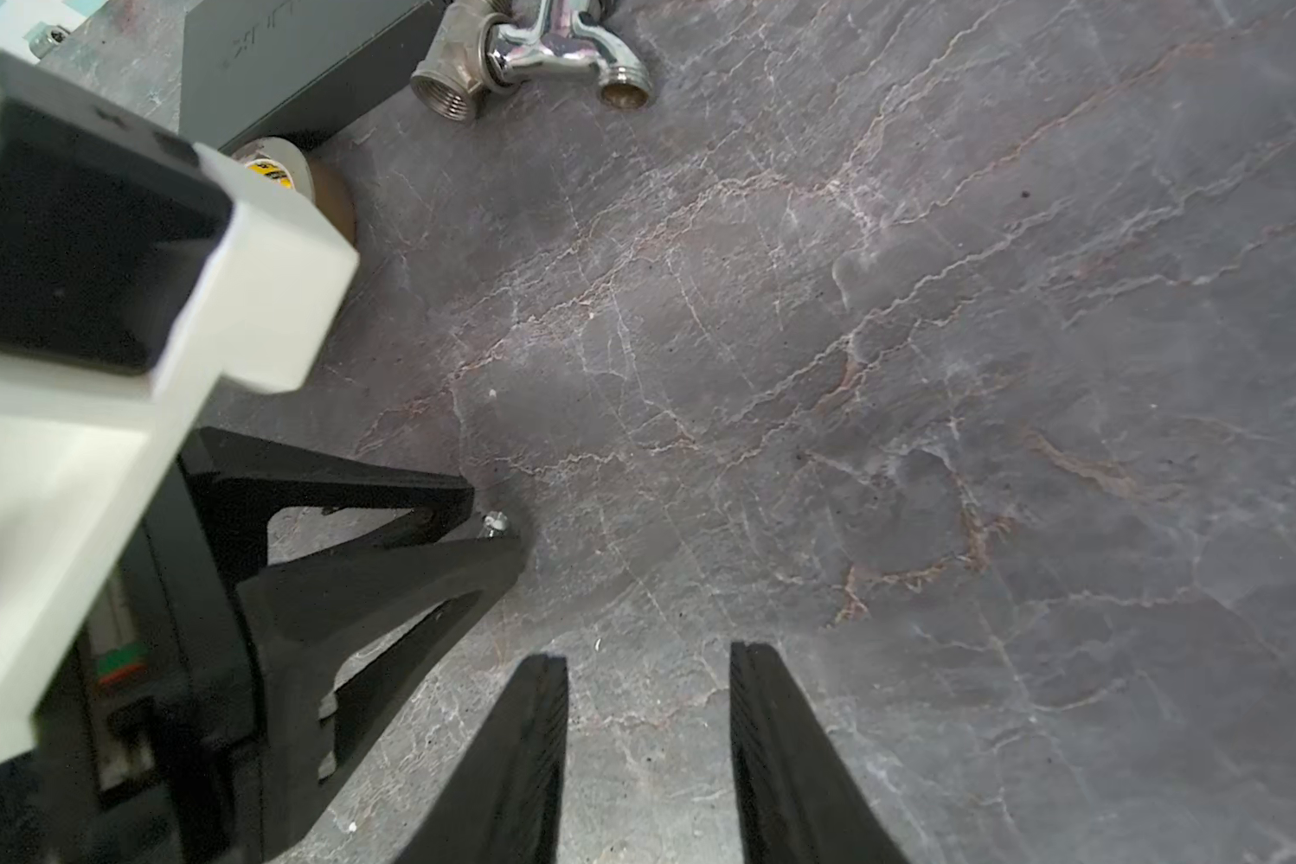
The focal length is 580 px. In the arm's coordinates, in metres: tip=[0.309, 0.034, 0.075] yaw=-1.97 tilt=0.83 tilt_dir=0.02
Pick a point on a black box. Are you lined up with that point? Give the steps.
Black box: at (305, 42)
Going straight down, the gripper lands at: (756, 637)
Gap right in the image ~ -0.190 m
Gap up in the image ~ 0.225 m
Image right, in the arm's axes = (cos(yaw), sin(yaw)) = (cos(-1.97), sin(-1.97)) = (-0.389, -0.921)
Image up, in the arm's axes = (-sin(yaw), cos(yaw)) = (0.921, -0.389)
Move = gap right * image right + gap up * image up = -0.190 * (-0.389, -0.921) + 0.225 * (0.921, -0.389) = (0.281, 0.087) m
New position = tip + move = (0.309, 0.034) + (0.281, 0.087) = (0.590, 0.121) m
Length of the move = sqrt(0.281**2 + 0.087**2) = 0.294 m
Lined up (within 0.02 m)? 0.294 >= 0.02, so no
